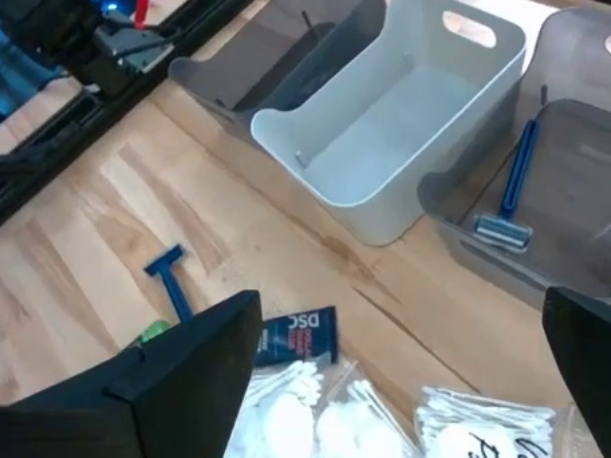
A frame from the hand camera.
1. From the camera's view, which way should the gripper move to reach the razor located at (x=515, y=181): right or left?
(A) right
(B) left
(A)
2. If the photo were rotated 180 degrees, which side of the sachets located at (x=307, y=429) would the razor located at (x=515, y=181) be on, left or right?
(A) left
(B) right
(A)
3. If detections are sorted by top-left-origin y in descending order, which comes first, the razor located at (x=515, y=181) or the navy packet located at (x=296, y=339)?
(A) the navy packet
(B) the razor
(A)
